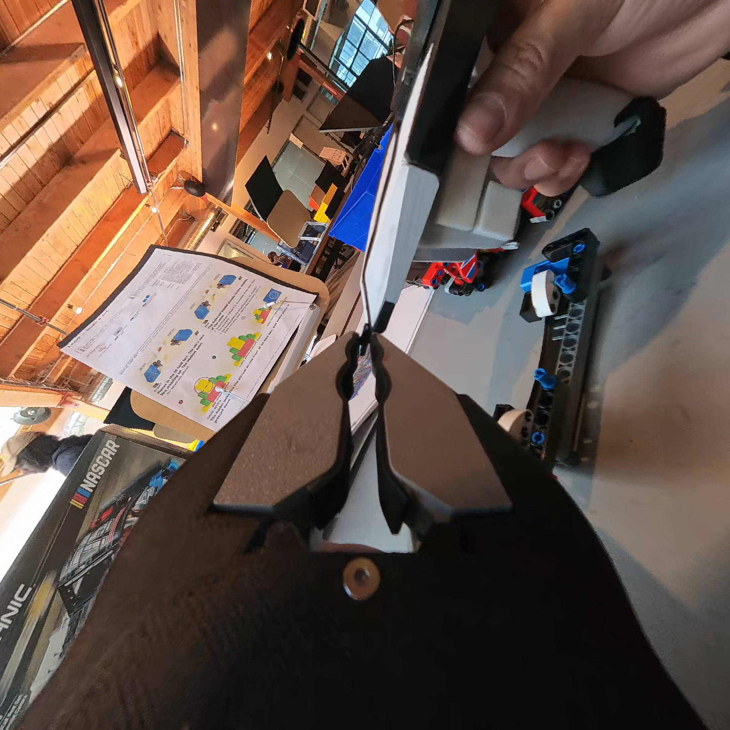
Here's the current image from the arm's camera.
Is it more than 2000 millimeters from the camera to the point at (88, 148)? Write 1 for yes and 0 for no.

1

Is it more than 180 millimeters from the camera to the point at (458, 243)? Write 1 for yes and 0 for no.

0

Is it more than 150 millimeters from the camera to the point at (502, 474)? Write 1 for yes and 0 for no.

0

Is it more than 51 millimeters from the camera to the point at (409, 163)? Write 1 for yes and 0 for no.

1

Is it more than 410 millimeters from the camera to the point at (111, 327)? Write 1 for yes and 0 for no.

1

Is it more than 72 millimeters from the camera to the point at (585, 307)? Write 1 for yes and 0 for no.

1

